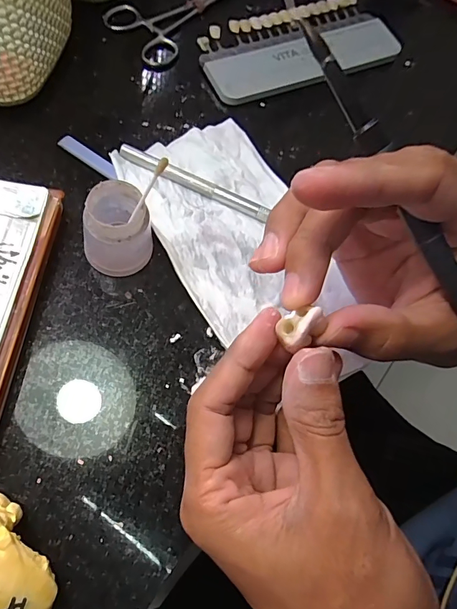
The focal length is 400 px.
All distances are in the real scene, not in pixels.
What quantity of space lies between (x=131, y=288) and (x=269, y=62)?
0.207m

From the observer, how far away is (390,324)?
0.158 m

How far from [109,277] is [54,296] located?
0.034m

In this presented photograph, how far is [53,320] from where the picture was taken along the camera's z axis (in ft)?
0.698

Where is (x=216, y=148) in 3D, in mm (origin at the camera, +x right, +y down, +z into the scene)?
(-12, -100, 283)

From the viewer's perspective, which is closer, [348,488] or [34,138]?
[348,488]

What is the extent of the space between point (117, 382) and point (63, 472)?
0.173 feet

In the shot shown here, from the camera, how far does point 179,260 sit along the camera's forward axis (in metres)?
0.238

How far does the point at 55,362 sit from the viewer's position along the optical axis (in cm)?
20.3

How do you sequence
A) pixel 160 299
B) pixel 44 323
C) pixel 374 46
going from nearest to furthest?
pixel 44 323
pixel 160 299
pixel 374 46

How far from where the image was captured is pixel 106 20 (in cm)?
32.5

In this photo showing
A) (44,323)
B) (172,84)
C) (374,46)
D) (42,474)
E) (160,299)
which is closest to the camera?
(42,474)

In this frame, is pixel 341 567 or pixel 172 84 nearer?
pixel 341 567

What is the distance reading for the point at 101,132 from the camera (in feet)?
0.912

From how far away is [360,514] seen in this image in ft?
0.424

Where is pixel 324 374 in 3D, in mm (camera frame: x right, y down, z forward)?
(32, 26, 150)

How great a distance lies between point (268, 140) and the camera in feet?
0.981

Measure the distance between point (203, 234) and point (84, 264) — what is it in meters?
0.073

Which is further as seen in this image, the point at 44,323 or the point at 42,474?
the point at 44,323

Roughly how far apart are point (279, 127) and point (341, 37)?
0.338 feet

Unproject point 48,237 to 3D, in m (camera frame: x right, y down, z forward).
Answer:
(-0.103, -0.037, 0.221)

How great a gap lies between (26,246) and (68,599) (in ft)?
0.574

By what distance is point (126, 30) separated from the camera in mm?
322
